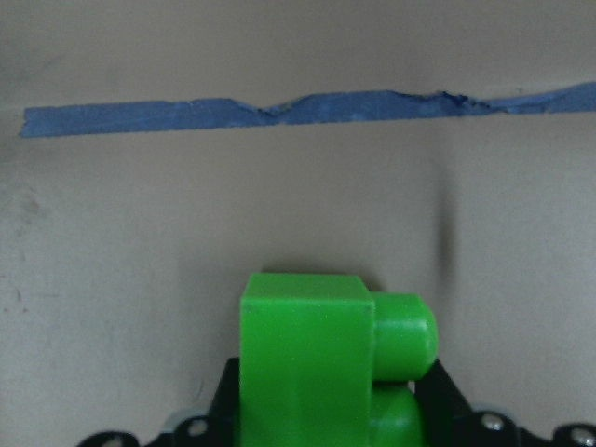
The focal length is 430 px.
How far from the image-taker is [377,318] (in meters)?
0.13

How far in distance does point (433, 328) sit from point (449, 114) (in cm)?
7.4

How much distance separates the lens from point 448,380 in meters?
0.13

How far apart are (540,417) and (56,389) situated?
0.18 m

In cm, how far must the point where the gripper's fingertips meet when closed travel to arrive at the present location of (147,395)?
6.8

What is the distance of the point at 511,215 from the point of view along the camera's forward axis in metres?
0.15

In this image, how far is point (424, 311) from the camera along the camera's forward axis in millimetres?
136

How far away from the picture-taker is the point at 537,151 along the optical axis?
0.502 feet

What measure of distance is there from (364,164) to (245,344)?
0.241 ft

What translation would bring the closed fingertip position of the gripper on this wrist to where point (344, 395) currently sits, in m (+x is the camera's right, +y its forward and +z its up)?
(0.001, -0.035, 0.008)

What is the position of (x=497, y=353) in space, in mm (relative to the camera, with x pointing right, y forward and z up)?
(73, 161, -48)

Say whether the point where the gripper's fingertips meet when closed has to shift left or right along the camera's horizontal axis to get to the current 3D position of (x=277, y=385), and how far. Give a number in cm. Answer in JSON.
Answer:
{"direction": "left", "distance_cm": 1.8}

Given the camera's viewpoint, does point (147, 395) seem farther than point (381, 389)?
Yes

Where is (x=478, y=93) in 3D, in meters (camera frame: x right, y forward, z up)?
(0.062, 0.151, 0.045)

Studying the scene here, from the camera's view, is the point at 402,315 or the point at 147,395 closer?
the point at 402,315

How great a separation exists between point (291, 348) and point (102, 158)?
3.65 inches

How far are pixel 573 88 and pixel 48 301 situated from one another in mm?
201

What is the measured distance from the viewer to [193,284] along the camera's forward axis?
0.16m

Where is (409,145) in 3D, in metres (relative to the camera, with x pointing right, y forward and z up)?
(0.038, 0.152, 0.027)

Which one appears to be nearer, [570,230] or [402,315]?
[402,315]

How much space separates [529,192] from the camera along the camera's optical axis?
0.507 feet

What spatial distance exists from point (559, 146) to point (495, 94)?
3.0 centimetres

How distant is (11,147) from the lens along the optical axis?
0.493ft

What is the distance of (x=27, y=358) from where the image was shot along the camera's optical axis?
6.22 inches
